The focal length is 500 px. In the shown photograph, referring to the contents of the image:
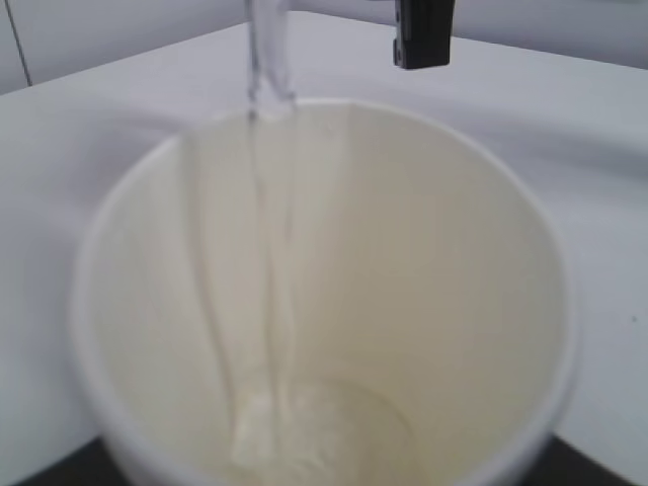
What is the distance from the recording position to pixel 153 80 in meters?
0.402

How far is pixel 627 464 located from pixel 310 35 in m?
0.511

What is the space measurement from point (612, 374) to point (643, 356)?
0.058ft

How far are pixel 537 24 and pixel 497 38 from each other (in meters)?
0.044

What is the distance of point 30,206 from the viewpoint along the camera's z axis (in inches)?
9.53

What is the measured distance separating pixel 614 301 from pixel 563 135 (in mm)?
182

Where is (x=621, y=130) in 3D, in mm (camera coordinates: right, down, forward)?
(216, -70, 366)

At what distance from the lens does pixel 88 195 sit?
0.252 m

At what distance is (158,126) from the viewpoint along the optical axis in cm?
32.9

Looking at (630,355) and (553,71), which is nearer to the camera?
(630,355)

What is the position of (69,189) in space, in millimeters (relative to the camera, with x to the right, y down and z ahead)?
(-130, -19, 256)

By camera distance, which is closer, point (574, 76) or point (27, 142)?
point (27, 142)

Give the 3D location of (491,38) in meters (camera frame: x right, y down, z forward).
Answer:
(0.196, -0.220, 0.589)

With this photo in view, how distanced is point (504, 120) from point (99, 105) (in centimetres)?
29.1

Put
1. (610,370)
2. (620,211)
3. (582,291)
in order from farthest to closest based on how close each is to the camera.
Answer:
1. (620,211)
2. (582,291)
3. (610,370)

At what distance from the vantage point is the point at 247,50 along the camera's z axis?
0.491 m

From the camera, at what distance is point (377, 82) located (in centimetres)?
43.3

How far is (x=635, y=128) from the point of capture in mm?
371

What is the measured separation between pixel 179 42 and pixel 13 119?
22.4cm

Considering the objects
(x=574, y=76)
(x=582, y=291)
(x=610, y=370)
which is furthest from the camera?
(x=574, y=76)

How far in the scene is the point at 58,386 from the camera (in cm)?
15.7

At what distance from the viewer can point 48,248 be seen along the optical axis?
21.5cm

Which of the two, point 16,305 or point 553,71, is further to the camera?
point 553,71
